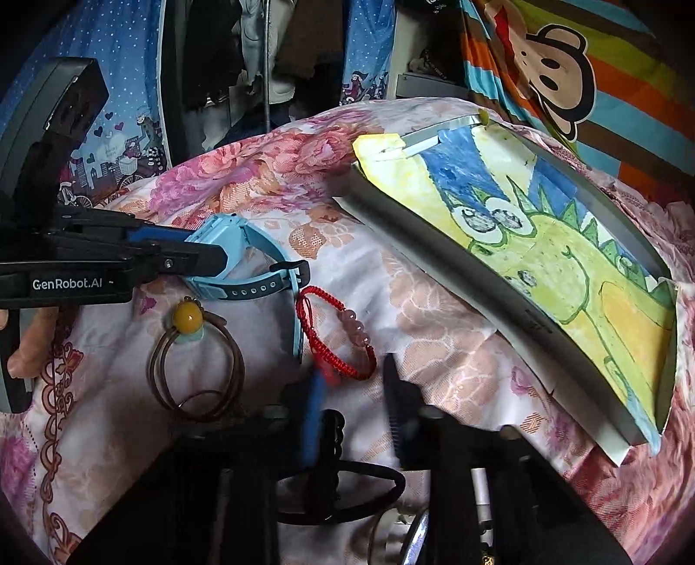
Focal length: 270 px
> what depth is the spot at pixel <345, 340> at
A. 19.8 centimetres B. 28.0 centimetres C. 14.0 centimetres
C
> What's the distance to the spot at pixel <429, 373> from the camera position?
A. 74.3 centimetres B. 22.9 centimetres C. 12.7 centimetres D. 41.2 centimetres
C
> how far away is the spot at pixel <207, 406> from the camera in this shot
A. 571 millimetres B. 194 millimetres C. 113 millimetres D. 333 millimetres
C
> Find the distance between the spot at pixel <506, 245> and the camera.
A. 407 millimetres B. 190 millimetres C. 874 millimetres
B
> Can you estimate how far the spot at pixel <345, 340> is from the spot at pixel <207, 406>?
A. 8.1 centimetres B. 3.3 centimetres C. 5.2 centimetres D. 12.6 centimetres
A
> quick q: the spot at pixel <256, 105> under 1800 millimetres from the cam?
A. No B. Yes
B
